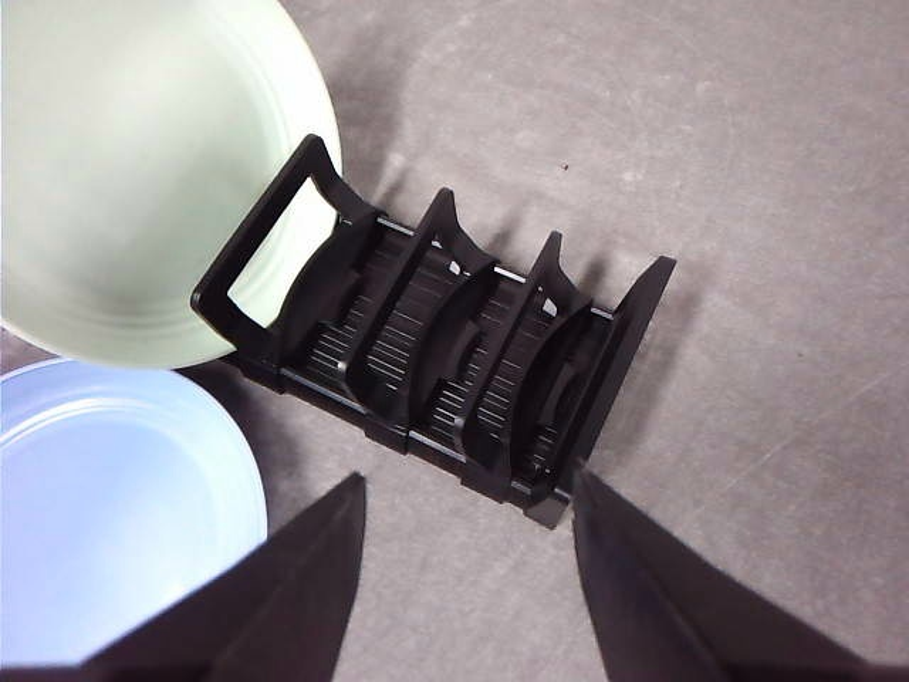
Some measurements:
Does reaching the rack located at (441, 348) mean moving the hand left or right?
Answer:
Left.
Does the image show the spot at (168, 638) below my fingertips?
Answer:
Yes.
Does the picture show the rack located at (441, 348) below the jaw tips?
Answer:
No.
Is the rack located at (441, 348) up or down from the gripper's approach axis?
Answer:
Down.
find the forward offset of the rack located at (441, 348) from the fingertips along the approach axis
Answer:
7.9 inches.
